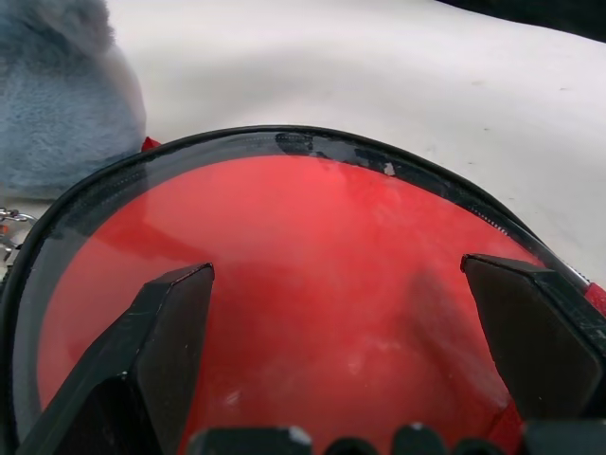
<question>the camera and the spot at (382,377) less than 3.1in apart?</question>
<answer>Nope</answer>
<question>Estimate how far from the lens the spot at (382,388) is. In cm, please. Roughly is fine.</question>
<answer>10cm</answer>
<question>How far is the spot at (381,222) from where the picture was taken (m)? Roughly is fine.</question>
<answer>0.14m</answer>
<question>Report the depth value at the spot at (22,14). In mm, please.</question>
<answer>110mm</answer>
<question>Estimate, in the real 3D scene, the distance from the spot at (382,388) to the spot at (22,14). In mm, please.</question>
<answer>152mm</answer>
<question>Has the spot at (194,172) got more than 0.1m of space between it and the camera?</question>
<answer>Yep</answer>
